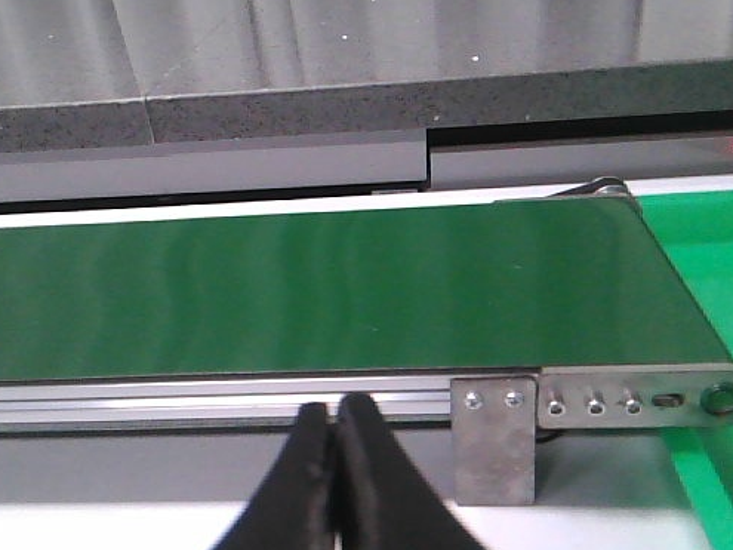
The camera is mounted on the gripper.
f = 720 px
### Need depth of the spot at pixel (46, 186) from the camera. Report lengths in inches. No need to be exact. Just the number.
24

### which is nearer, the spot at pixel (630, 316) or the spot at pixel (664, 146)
spot at pixel (630, 316)

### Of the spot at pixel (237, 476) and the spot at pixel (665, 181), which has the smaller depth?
spot at pixel (237, 476)

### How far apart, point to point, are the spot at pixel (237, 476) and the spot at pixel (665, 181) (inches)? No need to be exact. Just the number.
16

